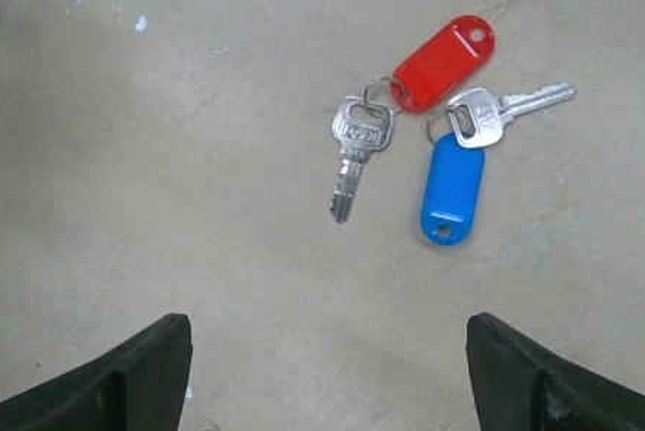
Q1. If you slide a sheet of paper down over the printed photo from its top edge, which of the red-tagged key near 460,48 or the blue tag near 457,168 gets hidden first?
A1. the red-tagged key

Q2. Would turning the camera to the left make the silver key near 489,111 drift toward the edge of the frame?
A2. yes

